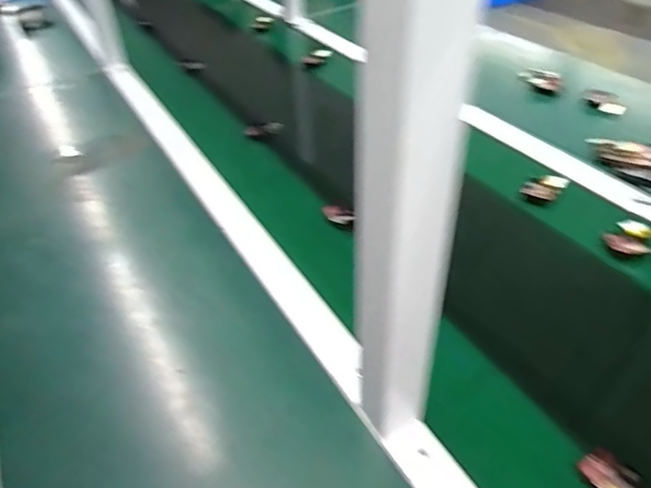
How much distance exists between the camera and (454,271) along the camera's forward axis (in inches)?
25.97

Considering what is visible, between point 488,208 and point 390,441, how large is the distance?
331 mm

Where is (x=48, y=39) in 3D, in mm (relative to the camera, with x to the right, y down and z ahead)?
(-697, -513, 1276)

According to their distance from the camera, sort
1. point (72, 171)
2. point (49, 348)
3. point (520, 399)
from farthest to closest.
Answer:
1. point (72, 171)
2. point (49, 348)
3. point (520, 399)

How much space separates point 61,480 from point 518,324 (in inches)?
26.38

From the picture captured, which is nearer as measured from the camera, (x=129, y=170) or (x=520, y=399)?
(x=520, y=399)

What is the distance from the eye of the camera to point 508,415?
0.474m

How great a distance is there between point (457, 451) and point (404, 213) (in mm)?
296

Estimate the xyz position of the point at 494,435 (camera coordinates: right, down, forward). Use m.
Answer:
(0.151, 0.172, 0.474)

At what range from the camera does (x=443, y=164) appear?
0.930 ft

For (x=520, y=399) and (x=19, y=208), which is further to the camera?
(x=19, y=208)

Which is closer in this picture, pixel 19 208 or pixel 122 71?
pixel 19 208

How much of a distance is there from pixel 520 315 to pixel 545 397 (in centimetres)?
9.7

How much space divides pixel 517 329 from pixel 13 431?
2.195 feet

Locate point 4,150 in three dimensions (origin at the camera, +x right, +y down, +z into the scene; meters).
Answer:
(-0.538, -0.156, 0.847)

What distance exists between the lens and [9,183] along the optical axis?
77.8cm

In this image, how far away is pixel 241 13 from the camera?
2049 mm

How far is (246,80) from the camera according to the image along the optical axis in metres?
1.176

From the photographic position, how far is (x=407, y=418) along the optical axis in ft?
1.445

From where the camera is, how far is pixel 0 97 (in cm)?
98.6

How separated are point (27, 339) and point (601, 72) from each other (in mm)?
1011

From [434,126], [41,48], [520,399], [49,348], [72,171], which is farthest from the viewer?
[41,48]

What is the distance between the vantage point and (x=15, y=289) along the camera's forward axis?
61.9cm
